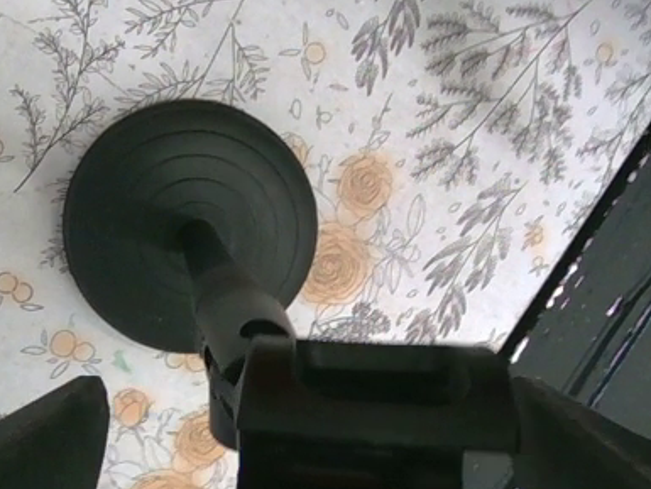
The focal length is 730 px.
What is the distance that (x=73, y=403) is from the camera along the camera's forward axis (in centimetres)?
12.5

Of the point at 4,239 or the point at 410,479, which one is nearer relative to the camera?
the point at 410,479

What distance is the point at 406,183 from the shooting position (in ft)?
1.166

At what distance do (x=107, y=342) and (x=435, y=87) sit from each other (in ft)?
0.638

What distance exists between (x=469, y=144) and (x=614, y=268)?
11.2 centimetres

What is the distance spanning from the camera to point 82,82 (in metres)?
0.308

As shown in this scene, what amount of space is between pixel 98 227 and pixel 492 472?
0.252 m

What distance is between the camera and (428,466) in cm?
11.5

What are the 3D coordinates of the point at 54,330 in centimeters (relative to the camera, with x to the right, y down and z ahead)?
(-12.2, 3.9, 32.5)

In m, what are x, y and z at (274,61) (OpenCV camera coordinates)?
(-0.023, -0.080, 0.328)

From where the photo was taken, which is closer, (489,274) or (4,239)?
(4,239)

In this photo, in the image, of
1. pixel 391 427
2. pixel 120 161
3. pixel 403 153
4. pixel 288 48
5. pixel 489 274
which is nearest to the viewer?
pixel 391 427

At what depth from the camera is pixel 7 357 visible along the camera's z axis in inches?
12.68

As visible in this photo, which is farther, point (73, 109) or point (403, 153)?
point (403, 153)

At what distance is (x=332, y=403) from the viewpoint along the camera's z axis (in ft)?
0.387

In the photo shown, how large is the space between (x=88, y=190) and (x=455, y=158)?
17.2 centimetres

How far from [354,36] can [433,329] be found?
0.492ft

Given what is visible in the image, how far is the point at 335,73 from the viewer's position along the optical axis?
1.101ft

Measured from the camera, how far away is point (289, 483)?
0.380ft

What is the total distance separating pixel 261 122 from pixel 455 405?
23.3cm

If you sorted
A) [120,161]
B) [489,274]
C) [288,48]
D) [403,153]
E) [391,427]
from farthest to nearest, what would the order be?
1. [489,274]
2. [403,153]
3. [288,48]
4. [120,161]
5. [391,427]

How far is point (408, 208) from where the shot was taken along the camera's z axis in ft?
1.176

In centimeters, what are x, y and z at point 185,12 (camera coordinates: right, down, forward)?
(-5.9, -9.8, 31.4)
